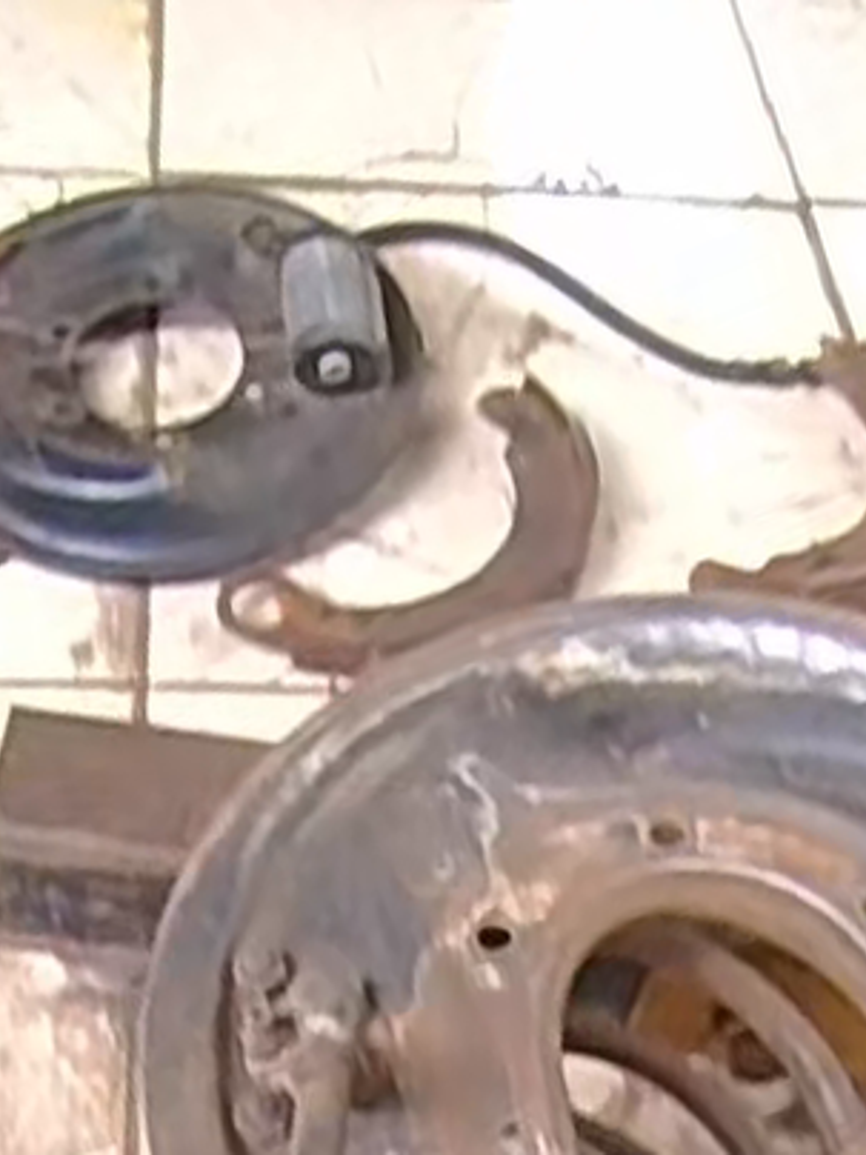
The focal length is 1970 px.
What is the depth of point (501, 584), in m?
0.971
